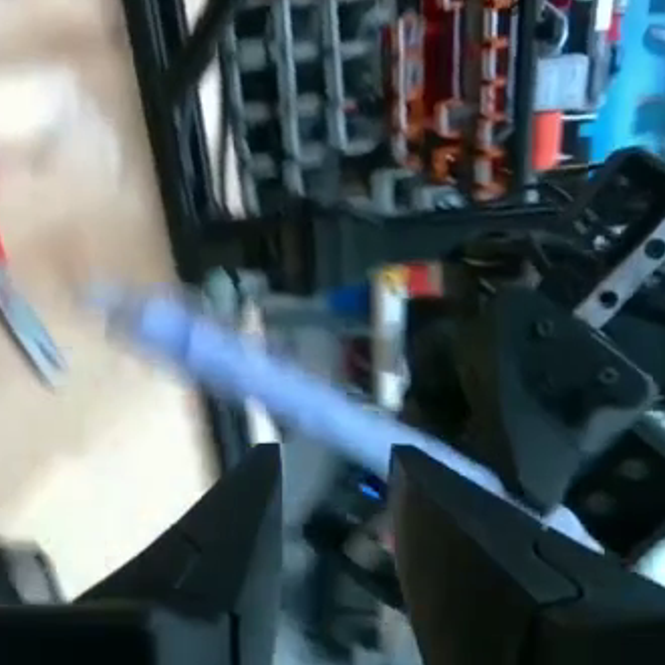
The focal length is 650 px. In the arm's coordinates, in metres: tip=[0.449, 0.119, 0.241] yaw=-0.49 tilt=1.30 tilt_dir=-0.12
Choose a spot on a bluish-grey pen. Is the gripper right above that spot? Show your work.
Bluish-grey pen: at (218, 357)
Going straight down, the gripper lands: left of the picture
Error right in the picture ≈ 0.013 m
Error up in the picture ≈ 0.018 m
Picture right, in the arm's axes = (cos(yaw), sin(yaw)) = (cos(-0.49), sin(-0.49)) = (0.882, -0.471)
Picture up, in the arm's axes = (-sin(yaw), cos(yaw)) = (0.471, 0.882)
Move = error right × picture right + error up × picture up = 0.013 × (0.882, -0.471) + 0.018 × (0.471, 0.882) = (0.020, 0.010) m
New position = tip + move = (0.449, 0.119) + (0.020, 0.010) = (0.469, 0.129) m
Length of the move = √(0.020² + 0.010²) = 0.022 m
Lined up (within 0.02 m)? 0.022 ≥ 0.02, so no
